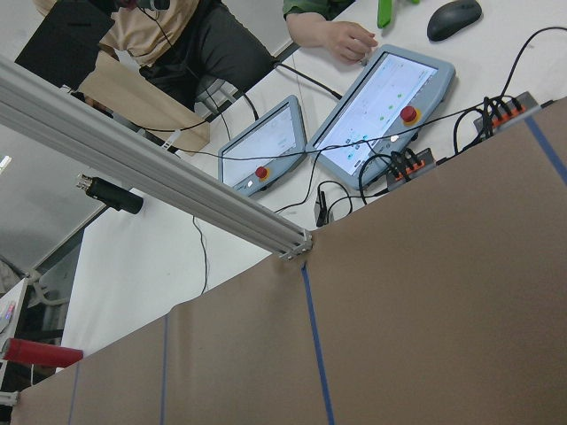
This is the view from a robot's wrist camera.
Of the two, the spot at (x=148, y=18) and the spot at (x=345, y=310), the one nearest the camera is the spot at (x=345, y=310).
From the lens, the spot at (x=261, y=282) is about 0.762 m away.
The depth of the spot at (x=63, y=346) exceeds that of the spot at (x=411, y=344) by 0.902 m.
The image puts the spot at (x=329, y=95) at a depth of 1.018 m.
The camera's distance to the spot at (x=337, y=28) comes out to 0.972 m.
